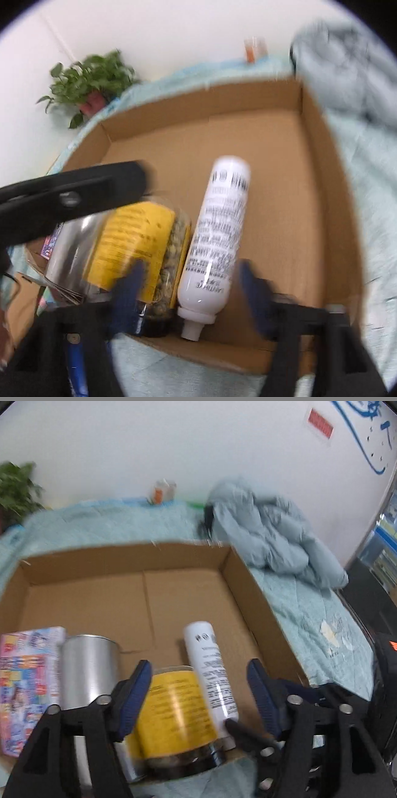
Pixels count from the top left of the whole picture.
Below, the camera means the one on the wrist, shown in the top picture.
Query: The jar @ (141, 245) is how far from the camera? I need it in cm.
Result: Approximately 13.3 centimeters.
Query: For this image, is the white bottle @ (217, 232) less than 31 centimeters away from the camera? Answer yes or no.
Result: Yes.
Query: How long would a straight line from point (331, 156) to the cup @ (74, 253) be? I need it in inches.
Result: That's roughly 10.9 inches.
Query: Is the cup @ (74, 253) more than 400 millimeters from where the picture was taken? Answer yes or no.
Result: No.
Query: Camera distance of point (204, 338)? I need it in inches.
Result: I'd say 5.4 inches.
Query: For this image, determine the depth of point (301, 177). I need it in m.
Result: Around 0.200 meters.
